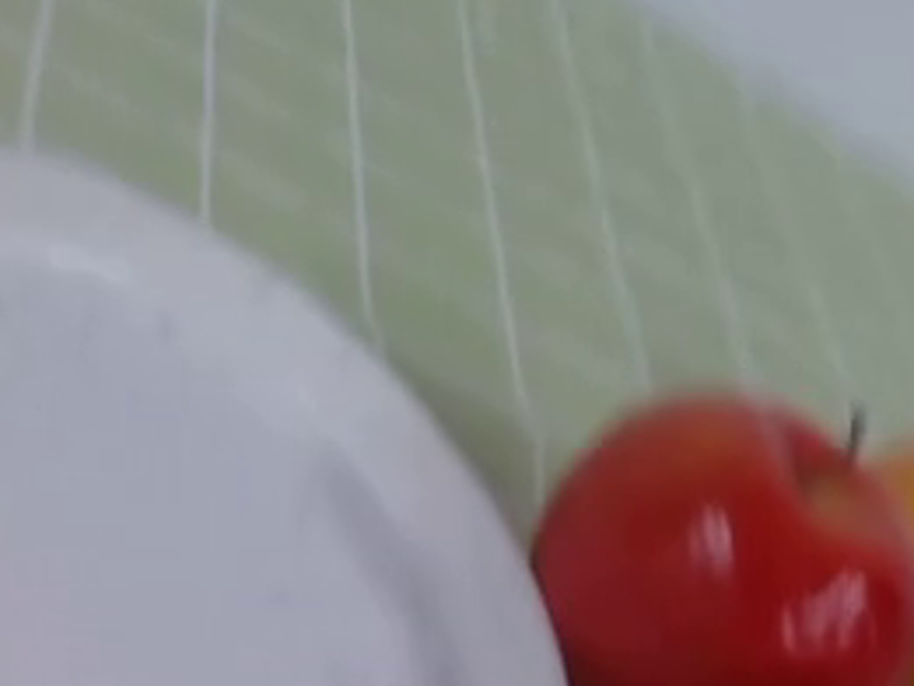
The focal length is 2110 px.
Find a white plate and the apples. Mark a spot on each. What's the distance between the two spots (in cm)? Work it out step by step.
White plate: at (110, 554), depth ≈ 38.2 cm
Apples: at (726, 575), depth ≈ 40.0 cm
Gap in the image plane ≈ 11.5 cm
Depth gap = 40.0 − 38.2 = 1.8 cm
Distance = √(gap in the image plane² + depth gap²) = √(11.5² + 1.8²) = 11.6 cm
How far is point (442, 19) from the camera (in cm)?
65.6
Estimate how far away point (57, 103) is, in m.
0.487
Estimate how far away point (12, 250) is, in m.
0.424
